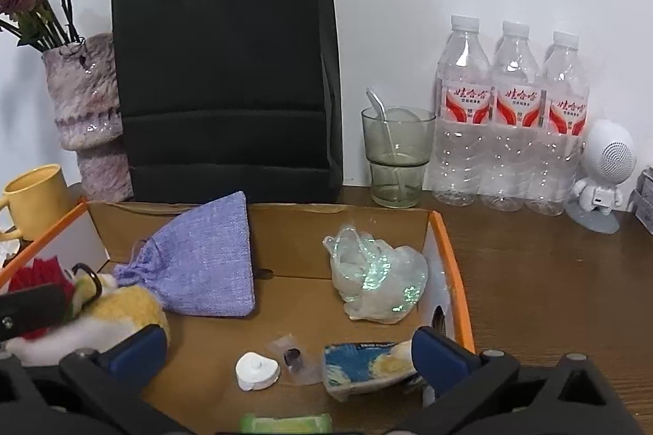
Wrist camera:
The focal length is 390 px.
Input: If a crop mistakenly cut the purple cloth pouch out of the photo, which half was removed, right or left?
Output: Left
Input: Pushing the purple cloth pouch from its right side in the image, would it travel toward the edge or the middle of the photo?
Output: The edge
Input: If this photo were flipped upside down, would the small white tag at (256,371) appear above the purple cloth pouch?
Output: Yes
